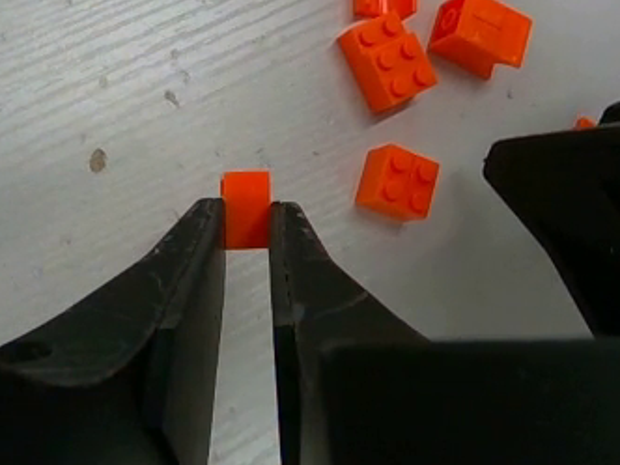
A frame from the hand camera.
1. To crop the small orange lego at [479, 32] out of this picture while leaving the small smooth orange brick at [241, 187] in, which edge, left or right, should the crop come from?
right
2. Want the small orange lego at [479, 32] closer to the image centre? Push it from which side, left or right?
right
